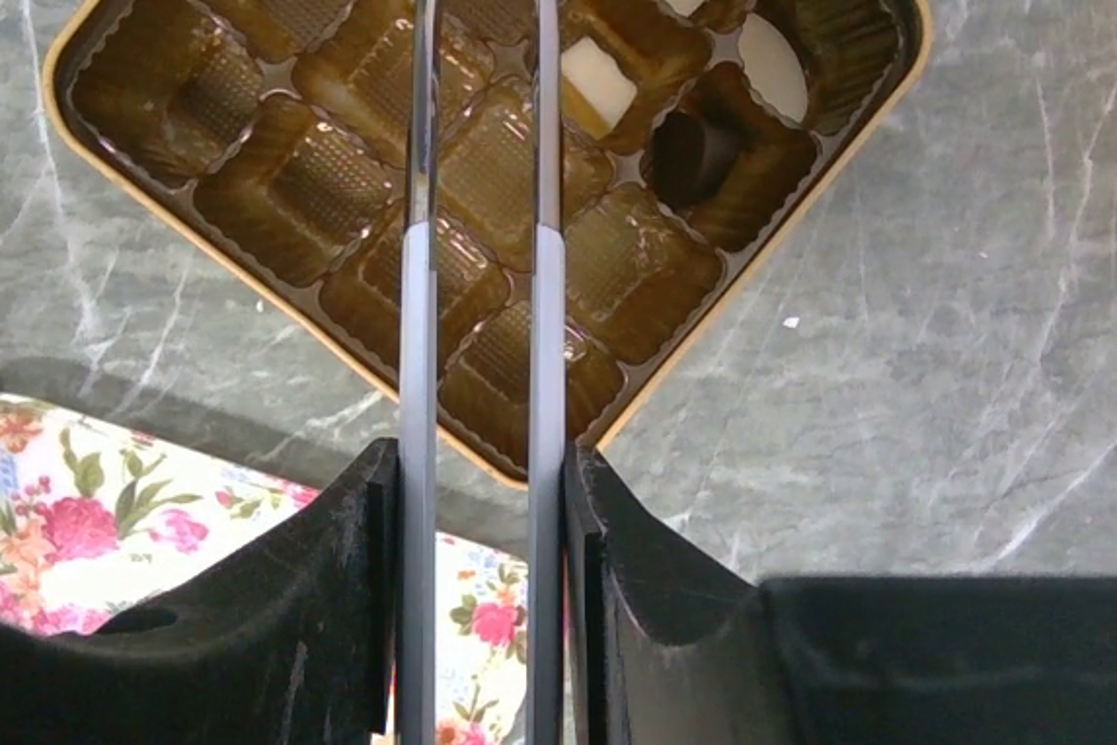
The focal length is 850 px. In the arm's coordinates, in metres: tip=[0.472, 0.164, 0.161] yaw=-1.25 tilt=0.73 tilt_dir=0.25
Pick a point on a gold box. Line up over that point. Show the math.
Gold box: at (266, 186)
Spot straight below the gripper: (481, 352)
Error right in the image ≈ -0.069 m
Error up in the image ≈ 0.055 m
Image right, in the arm's axes = (cos(yaw), sin(yaw)) = (cos(-1.25), sin(-1.25)) = (0.315, -0.949)
Image up, in the arm's axes = (-sin(yaw), cos(yaw)) = (0.949, 0.315)
Move = error right * image right + error up * image up = -0.069 * (0.315, -0.949) + 0.055 * (0.949, 0.315) = (0.030, 0.083) m
Goal = tip + move = (0.472, 0.164) + (0.030, 0.083) = (0.502, 0.247) m
Length of the move = sqrt(0.030^2 + 0.083^2) = 0.088 m
Lined up to begin with (within 0.02 m)? 0.088 >= 0.02, so no
